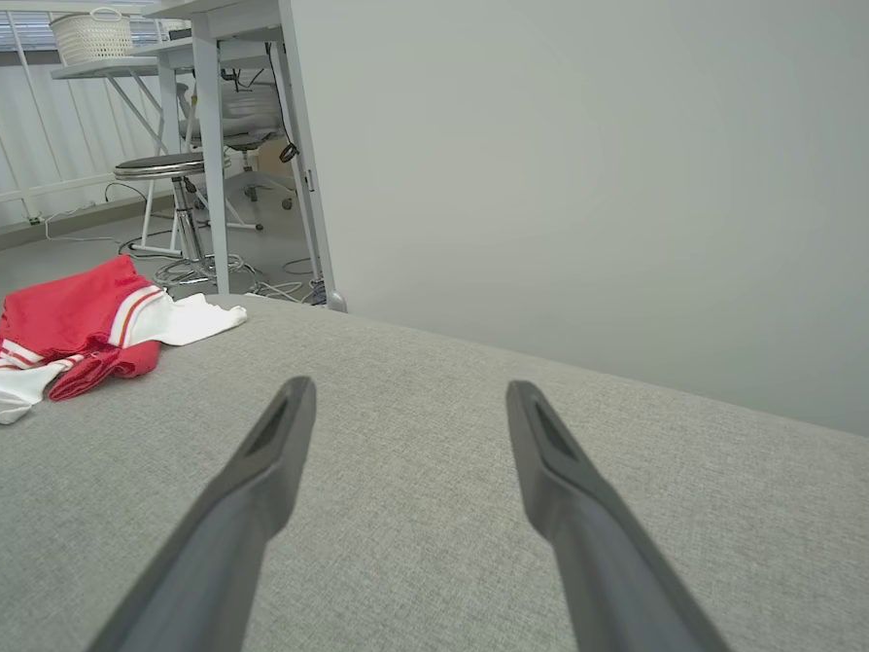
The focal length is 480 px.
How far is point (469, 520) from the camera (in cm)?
23.5
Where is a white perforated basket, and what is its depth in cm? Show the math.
Pixel: (89, 32)
Edge pixels: (55, 41), (129, 28)
Apparent size = √((129 - 55)² + (41 - 28)²) = 75 px
True size ≈ 25.8 cm
Distance = focal length · true size / apparent size = 480 · 25.8 / 75 = 165.1 cm
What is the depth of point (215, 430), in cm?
32.0
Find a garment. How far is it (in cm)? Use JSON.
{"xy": [86, 322], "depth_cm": 42.2}
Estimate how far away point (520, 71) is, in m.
0.511
